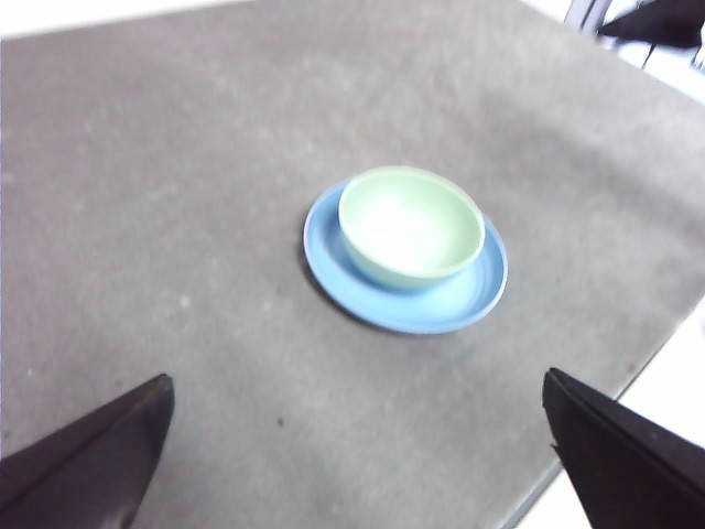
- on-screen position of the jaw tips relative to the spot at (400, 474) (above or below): above
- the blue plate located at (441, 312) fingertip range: 0.34 m
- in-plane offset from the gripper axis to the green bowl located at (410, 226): right by 0.05 m, down by 0.08 m
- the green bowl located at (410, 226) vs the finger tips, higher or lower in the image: higher
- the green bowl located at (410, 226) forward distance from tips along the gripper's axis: 0.41 m
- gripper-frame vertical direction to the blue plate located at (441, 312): down
